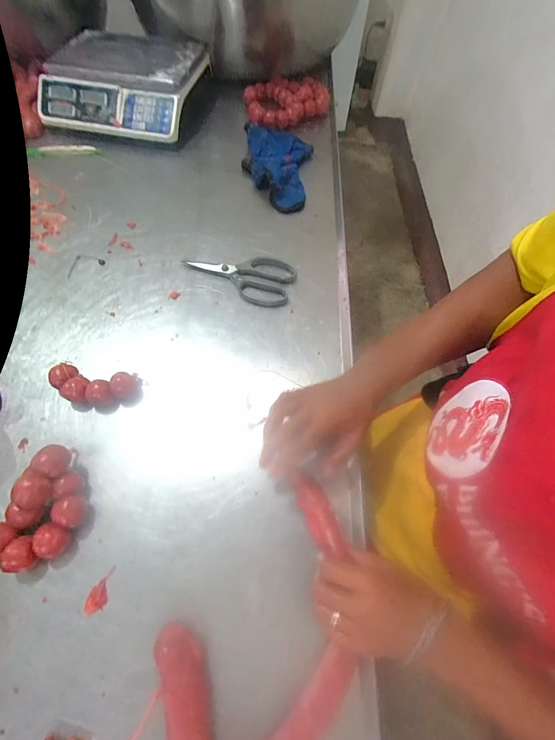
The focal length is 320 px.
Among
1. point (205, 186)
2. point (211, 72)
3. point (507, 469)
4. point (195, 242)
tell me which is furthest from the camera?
point (211, 72)

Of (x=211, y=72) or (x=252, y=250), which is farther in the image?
(x=211, y=72)

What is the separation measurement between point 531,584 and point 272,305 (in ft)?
1.498

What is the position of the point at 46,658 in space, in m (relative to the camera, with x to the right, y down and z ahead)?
(-0.239, 0.298, 0.331)

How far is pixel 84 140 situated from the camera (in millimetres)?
709

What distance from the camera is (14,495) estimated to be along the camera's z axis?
0.357m

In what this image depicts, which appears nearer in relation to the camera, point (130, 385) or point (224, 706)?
point (224, 706)

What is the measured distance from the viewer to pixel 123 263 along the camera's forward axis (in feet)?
1.874

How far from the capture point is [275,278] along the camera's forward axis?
1.886 feet

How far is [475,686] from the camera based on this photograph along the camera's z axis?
265 mm

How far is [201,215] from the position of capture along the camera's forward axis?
0.642 meters

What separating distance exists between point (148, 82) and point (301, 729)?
3.533ft

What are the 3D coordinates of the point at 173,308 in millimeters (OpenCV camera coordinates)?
(-177, -105, 544)

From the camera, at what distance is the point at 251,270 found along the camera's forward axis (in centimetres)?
57.7

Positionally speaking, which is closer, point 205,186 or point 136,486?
point 136,486

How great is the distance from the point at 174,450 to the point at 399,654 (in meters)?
0.329

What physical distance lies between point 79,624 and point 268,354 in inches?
15.53

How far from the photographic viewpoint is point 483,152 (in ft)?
3.698

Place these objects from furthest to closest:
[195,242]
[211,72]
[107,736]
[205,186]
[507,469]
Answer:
[211,72] → [205,186] → [195,242] → [107,736] → [507,469]

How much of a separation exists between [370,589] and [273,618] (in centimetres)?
12.5

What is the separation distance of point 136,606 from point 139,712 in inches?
3.44

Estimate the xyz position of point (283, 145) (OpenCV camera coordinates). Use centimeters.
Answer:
(1.3, -49.7, 71.1)

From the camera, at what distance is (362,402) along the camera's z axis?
0.378 metres
